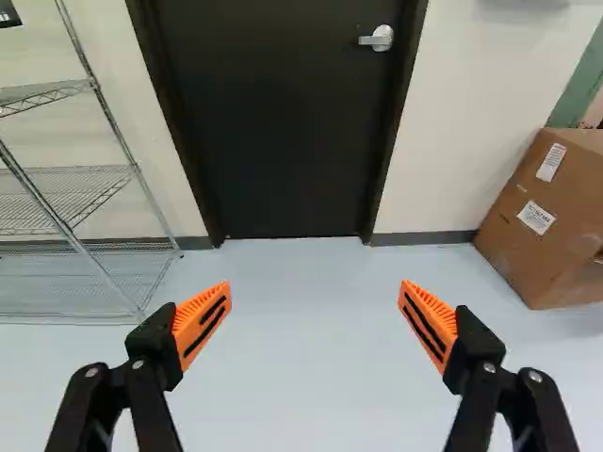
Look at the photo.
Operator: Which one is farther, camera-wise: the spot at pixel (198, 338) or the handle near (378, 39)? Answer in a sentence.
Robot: Ranking the spot at pixel (198, 338) and the handle near (378, 39) by depth, the farther comes out as the handle near (378, 39).
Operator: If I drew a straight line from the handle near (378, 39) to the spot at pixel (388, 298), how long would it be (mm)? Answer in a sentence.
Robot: The estimated distance from the spot at pixel (388, 298) to the handle near (378, 39) is 1115 mm.
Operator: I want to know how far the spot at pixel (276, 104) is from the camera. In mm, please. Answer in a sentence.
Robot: The spot at pixel (276, 104) appears at a camera distance of 1029 mm.
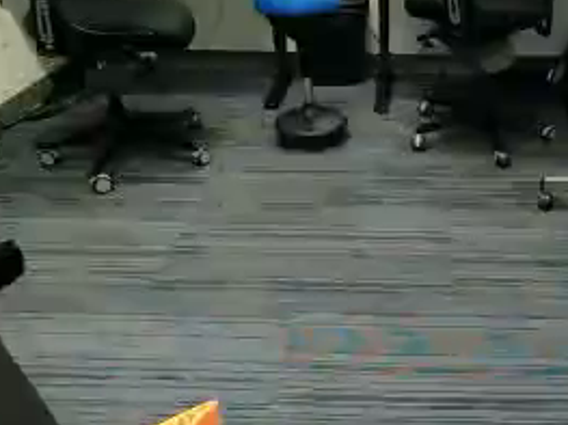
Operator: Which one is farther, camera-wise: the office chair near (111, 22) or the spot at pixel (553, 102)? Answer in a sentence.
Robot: Ranking the office chair near (111, 22) and the spot at pixel (553, 102) by depth, the farther comes out as the spot at pixel (553, 102).
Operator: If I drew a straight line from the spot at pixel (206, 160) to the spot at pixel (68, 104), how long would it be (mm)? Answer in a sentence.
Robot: The estimated distance from the spot at pixel (68, 104) to the spot at pixel (206, 160) is 1041 mm.
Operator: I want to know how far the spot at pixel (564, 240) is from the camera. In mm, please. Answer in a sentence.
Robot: The spot at pixel (564, 240) appears at a camera distance of 1578 mm.
